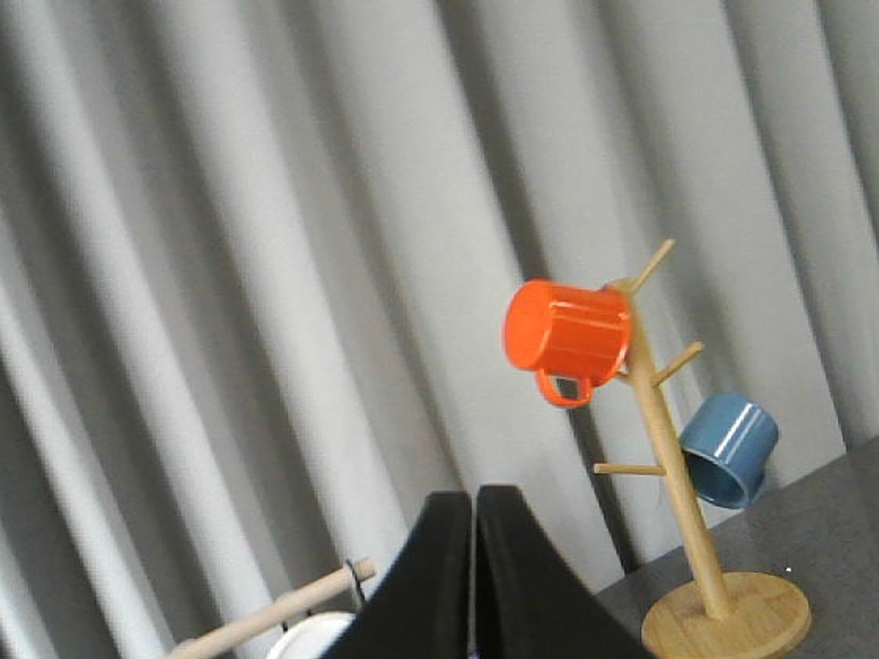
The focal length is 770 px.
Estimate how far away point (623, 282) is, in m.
0.590
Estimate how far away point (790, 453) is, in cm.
83.8
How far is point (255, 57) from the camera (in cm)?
63.5
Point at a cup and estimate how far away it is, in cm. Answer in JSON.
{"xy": [731, 436], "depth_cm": 60.5}
